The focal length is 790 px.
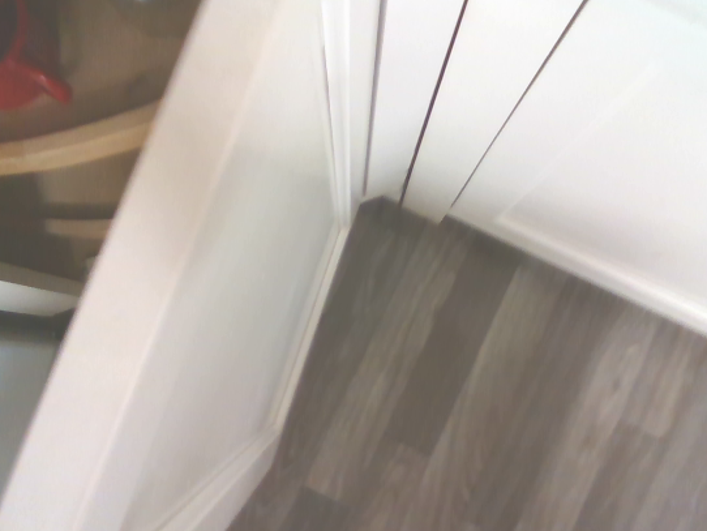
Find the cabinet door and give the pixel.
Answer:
(218,302)

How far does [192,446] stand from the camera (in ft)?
1.20

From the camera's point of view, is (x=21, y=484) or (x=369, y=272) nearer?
(x=21, y=484)

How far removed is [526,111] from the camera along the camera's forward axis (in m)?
0.54

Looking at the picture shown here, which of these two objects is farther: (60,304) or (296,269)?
(60,304)

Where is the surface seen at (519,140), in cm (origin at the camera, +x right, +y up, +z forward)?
(12.6, 9.5, 59.6)

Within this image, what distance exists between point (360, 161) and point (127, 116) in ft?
0.76

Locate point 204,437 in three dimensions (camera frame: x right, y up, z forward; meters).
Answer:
(-0.074, -0.085, 0.396)

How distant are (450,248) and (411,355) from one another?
140 millimetres

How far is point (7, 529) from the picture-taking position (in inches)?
7.30

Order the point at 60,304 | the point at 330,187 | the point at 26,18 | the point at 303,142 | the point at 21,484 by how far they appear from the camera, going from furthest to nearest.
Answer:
the point at 60,304 → the point at 330,187 → the point at 26,18 → the point at 303,142 → the point at 21,484

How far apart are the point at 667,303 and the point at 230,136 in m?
0.76

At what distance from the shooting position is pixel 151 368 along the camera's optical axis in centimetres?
19.9

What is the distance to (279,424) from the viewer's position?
840mm

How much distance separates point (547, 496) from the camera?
0.94 m

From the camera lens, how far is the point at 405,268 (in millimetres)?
969

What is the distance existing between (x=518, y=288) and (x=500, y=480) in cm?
23.2

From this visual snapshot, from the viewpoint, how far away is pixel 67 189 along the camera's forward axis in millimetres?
846
